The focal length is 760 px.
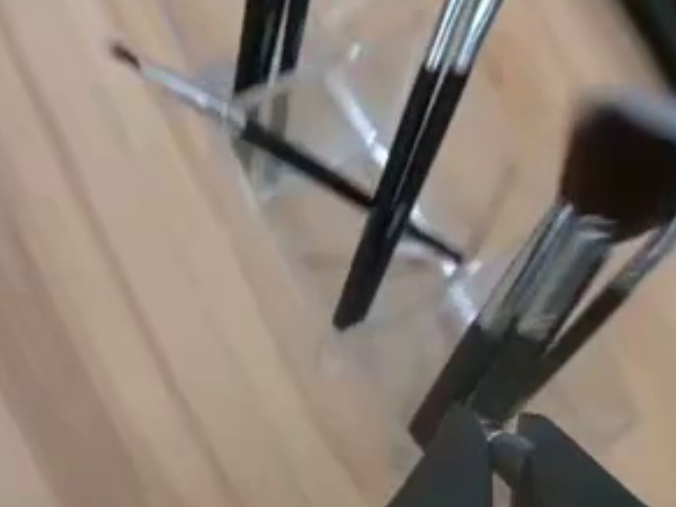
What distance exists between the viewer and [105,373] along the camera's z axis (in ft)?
0.867

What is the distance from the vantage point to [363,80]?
0.299 metres

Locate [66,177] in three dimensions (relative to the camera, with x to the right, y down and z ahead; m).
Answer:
(-0.094, -0.026, 0.280)

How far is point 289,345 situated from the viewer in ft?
0.889

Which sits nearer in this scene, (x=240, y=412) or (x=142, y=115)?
(x=240, y=412)

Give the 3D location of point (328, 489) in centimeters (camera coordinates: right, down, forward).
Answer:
(-0.3, 8.2, 26.0)

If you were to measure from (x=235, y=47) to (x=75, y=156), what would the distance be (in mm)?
71

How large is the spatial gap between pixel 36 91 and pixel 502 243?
0.583ft

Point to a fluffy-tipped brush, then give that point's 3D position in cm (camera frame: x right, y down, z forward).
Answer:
[614, 191], at (6.1, -1.4, 16.4)

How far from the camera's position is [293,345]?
0.271 meters

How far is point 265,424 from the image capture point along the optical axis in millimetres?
264

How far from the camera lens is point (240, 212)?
0.282 m

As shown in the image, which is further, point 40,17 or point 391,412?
point 40,17

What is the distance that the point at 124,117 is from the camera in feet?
0.945

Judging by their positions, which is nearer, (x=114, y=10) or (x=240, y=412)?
(x=240, y=412)

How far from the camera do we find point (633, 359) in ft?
0.917

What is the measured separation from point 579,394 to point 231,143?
0.160 metres

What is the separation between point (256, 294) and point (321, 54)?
0.097 meters
